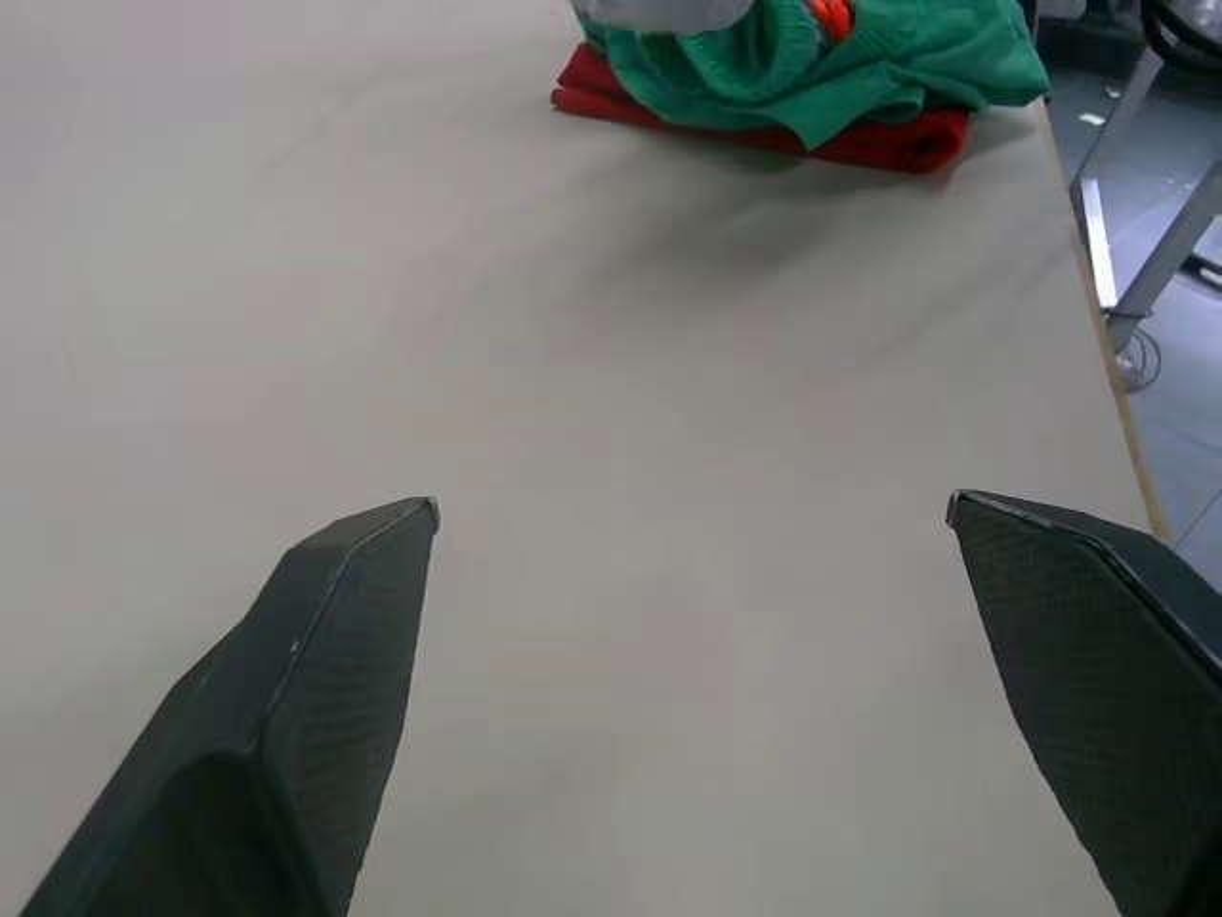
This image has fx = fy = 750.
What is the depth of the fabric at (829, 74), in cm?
37.7
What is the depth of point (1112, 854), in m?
0.07
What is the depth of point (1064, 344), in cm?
30.0
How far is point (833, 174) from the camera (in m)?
0.38
